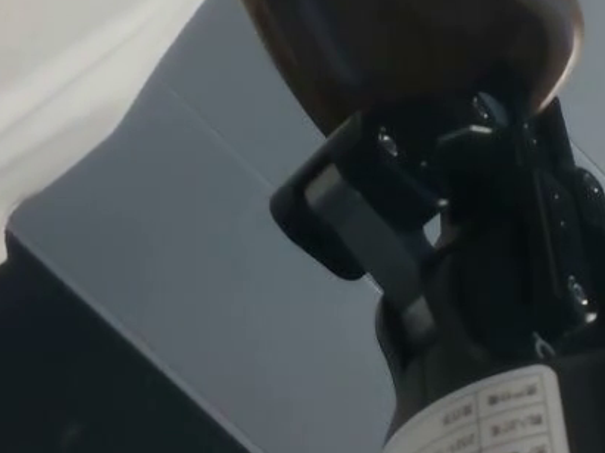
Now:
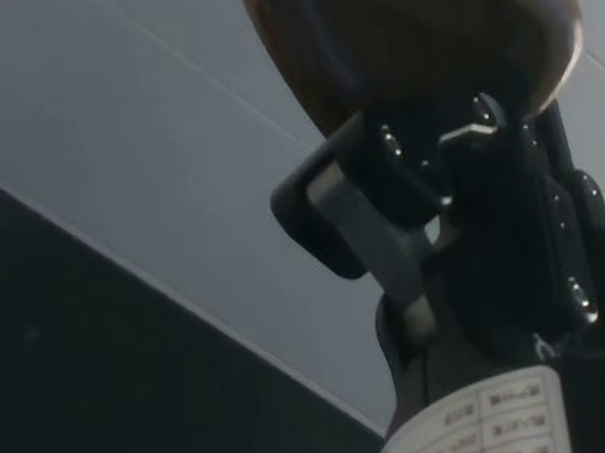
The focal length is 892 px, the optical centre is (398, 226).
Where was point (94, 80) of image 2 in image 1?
[175, 197]
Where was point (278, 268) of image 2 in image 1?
[320, 400]
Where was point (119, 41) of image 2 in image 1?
[206, 164]
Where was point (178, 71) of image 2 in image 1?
[257, 198]
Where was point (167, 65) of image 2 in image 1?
[246, 191]
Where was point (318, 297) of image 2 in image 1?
[355, 435]
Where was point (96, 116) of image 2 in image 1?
[170, 231]
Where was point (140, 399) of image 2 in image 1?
out of view
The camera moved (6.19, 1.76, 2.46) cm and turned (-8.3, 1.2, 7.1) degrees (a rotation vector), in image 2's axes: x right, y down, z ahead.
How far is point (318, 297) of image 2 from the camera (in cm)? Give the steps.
In image 1: (355, 435)
Lens distortion: small
Without the rotation = (355, 435) rotated by (8.3, -1.2, -7.1) degrees = (355, 307)
Shift in x = 355 - 318 = 37 px
Pixels from centre = 355 - 398 = -43 px
Depth = (focal length · move right - pixels from centre · move ahead) / shift = (892 · 6.19 - (-43) · 2.46) / 37 = (5521.48 - (-105.78)) / 37 = 5627.26 / 37 = 152.1 cm
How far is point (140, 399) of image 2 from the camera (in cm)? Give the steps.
In image 1: out of view, so can't triangulate
Depth by eye ≈ 146.2 cm
